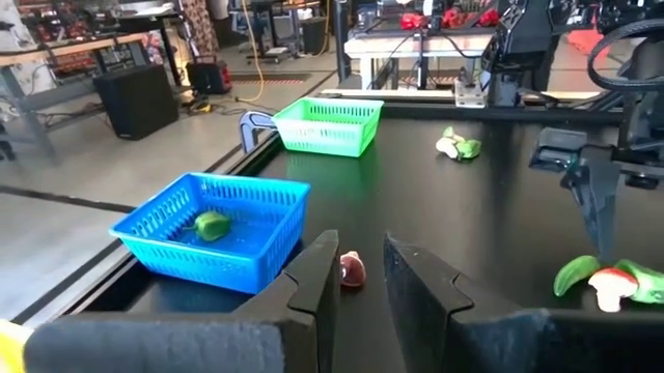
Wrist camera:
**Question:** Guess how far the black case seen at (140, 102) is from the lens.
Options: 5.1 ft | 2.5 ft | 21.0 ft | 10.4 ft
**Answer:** 10.4 ft

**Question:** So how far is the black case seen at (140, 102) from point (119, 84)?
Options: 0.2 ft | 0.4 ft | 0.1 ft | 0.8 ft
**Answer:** 0.8 ft

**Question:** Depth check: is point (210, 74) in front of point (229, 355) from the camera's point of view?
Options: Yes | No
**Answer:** No

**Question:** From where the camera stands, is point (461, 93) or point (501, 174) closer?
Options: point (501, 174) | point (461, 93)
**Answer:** point (501, 174)

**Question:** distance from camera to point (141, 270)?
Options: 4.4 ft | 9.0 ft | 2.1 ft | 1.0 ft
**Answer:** 1.0 ft

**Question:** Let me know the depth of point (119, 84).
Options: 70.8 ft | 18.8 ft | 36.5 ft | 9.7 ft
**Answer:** 9.7 ft

